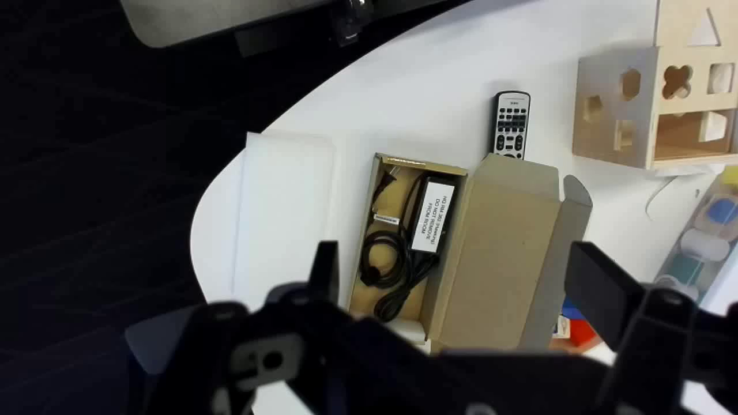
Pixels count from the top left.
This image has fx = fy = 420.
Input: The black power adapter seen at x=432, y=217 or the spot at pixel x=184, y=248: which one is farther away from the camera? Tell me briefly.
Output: The spot at pixel x=184, y=248, I'd say.
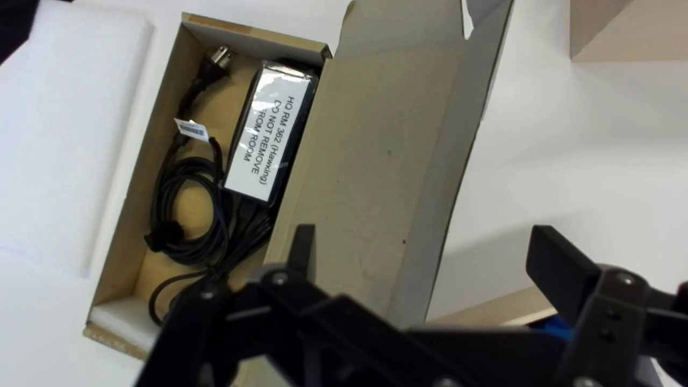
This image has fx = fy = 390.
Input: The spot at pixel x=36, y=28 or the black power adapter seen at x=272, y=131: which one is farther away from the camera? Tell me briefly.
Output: The spot at pixel x=36, y=28, I'd say.
